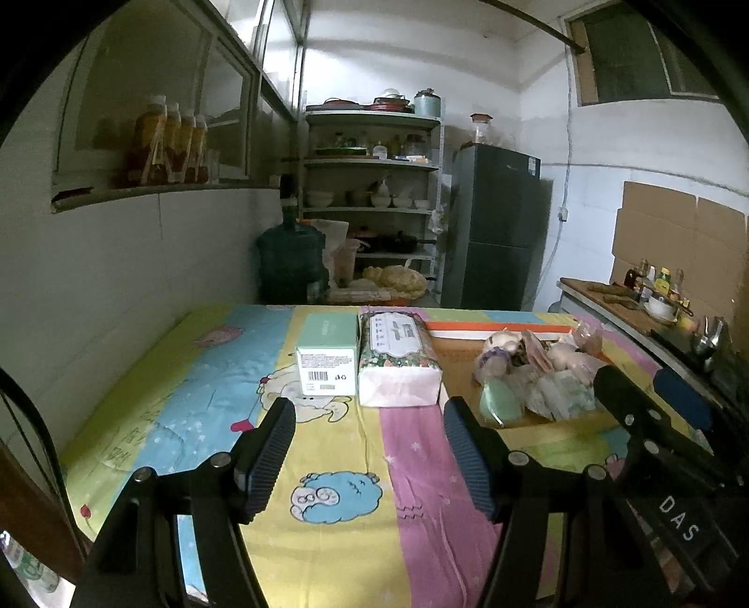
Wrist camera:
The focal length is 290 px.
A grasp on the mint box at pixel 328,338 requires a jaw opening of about 0.065 metres.
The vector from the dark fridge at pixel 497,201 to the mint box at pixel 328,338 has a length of 1.937 metres.
